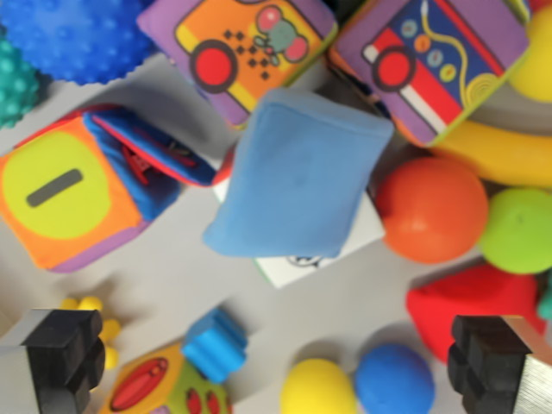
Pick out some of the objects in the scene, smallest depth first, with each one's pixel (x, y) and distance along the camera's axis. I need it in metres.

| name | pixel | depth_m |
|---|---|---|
| blue fabric block | [304, 163] | 0.190 |
| blue spiky ball | [78, 41] | 0.236 |
| white box | [367, 228] | 0.255 |
| orange ball | [431, 210] | 0.267 |
| teal spiky ball | [19, 84] | 0.278 |
| blue fabric block | [162, 191] | 0.286 |
| green ball | [517, 238] | 0.286 |
| red toy block | [479, 290] | 0.317 |
| blue plastic block | [392, 379] | 0.323 |
| yellow ball | [111, 354] | 0.332 |
| yellow ball | [88, 303] | 0.334 |
| yellow ball | [313, 386] | 0.335 |
| blue plastic block | [215, 344] | 0.338 |
| yellow ball | [69, 304] | 0.357 |
| yellow ball | [111, 328] | 0.359 |

